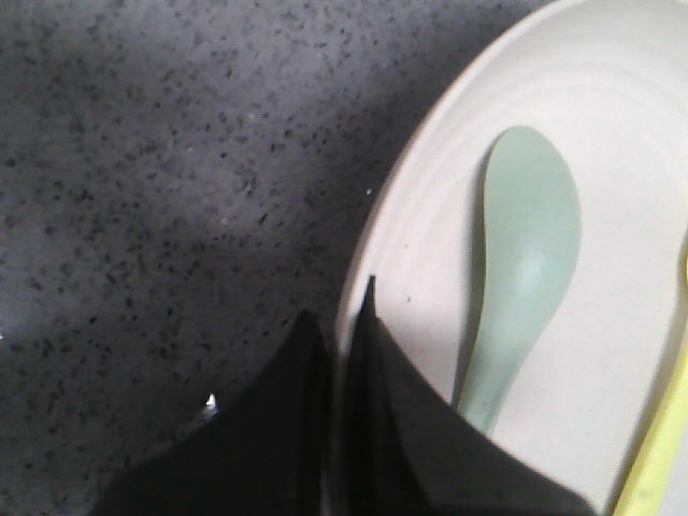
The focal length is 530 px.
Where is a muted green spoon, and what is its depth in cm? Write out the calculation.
Position in the image: (531, 198)
Edge pixels: (512, 382), (541, 134)
Size in the image = sqrt((541 - 512)**2 + (382 - 134)**2) = 250 px
Real size ~ 8.6 cm
Depth = focal length * real size / size in the image = 530 * 8.6 / 250 = 18.2 cm
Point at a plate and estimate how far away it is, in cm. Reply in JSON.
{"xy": [591, 72], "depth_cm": 18.4}
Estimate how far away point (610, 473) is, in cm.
20.0
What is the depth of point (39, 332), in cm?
13.0
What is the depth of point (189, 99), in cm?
14.7
